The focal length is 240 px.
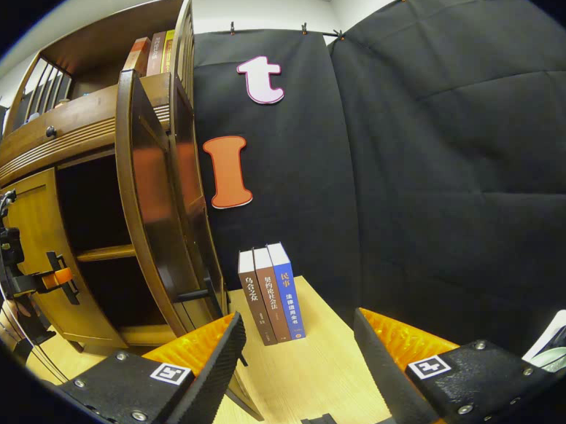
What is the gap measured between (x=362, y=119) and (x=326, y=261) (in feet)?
2.56

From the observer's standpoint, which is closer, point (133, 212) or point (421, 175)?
point (133, 212)

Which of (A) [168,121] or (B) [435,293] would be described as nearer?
(A) [168,121]

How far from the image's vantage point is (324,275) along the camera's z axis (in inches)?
42.47

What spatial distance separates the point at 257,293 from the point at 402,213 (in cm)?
66.1

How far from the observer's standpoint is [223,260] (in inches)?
38.61

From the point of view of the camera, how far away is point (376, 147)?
3.007 feet

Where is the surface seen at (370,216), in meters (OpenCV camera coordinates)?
(0.401, 0.023, 1.019)

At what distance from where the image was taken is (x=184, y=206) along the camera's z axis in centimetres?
41.4

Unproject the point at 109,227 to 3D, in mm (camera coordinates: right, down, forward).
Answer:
(-672, 74, 713)

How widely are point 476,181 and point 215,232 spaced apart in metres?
1.00

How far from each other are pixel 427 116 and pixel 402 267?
0.69 m

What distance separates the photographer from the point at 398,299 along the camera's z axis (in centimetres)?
88.8

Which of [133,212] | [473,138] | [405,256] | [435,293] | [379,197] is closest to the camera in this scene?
[133,212]

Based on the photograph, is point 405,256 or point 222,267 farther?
point 222,267

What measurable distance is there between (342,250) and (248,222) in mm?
473

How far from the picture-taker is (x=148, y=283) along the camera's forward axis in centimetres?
13.6

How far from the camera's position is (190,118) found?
2.068 feet

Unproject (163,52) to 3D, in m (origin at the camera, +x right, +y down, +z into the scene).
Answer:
(-0.357, -0.524, 0.452)

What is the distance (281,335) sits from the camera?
54.8cm

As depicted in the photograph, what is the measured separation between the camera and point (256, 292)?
0.51 meters

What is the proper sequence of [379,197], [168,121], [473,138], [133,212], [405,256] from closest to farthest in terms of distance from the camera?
[133,212]
[168,121]
[473,138]
[405,256]
[379,197]

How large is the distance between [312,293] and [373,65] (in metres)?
1.15
